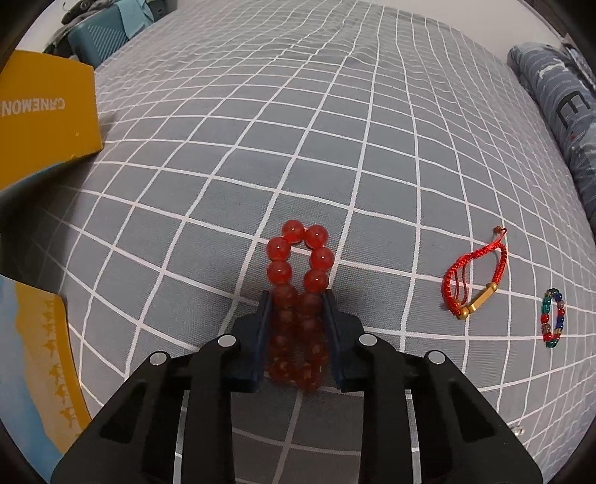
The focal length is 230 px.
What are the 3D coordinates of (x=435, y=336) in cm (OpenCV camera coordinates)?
(8.3, 5.5, 11.1)

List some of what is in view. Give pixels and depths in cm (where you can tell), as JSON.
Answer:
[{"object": "red bead bracelet", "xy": [279, 248]}, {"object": "multicoloured bead bracelet", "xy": [553, 318]}, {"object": "grey checked bedspread", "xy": [261, 149], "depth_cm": 16.8}, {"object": "gold tube", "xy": [483, 298], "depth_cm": 11.3}]

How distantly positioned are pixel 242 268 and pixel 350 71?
0.30 meters

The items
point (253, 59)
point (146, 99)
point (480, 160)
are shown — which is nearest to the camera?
point (480, 160)

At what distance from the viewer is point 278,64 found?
0.818 ft

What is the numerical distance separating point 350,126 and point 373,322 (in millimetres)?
166

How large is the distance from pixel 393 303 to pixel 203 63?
16.28 inches

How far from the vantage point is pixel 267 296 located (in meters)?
0.10

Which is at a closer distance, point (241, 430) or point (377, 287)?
point (241, 430)

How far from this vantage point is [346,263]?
0.428 feet

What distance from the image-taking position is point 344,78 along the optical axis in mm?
234

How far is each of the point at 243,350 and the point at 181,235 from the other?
92 millimetres

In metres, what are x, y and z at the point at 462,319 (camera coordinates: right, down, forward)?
(0.107, 0.049, 0.114)

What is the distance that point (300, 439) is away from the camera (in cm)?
8.6

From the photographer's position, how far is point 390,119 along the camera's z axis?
19.7 cm

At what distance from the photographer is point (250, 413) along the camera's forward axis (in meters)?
0.09

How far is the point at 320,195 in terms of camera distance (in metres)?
0.15

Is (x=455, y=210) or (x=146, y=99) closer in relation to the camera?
(x=455, y=210)
